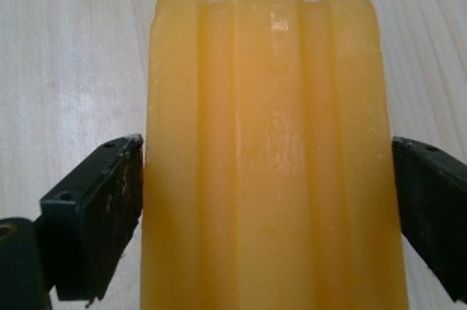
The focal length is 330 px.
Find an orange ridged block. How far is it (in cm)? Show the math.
Location: (273, 227)
Edge pixels: (146, 152), (390, 152)
Size in the image = 390 - 146 = 244 px
Physical size ≈ 6.2 cm
Depth = focal length * physical size / size in the image = 330 * 6.2 / 244 = 8.4 cm
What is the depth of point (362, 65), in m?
0.09
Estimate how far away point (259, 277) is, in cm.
7.4
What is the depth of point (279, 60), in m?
0.09
